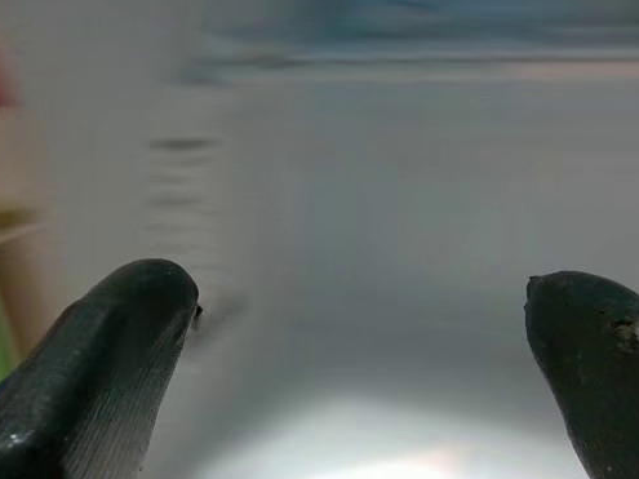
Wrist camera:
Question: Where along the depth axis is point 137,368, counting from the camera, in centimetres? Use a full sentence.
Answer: The camera is separated from point 137,368 by 7.4 centimetres.

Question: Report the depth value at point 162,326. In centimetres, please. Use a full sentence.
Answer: Point 162,326 lies at roughly 8.5 centimetres from the camera.

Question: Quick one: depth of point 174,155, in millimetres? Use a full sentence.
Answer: Along the camera's viewing axis, point 174,155 is 269 millimetres out.

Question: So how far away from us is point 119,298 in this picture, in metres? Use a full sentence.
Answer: The distance between the lens and point 119,298 is 0.077 metres.

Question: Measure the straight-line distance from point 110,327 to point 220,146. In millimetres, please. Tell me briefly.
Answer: Straight-line distance, point 110,327 to point 220,146: 225 millimetres.

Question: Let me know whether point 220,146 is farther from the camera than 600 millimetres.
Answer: no

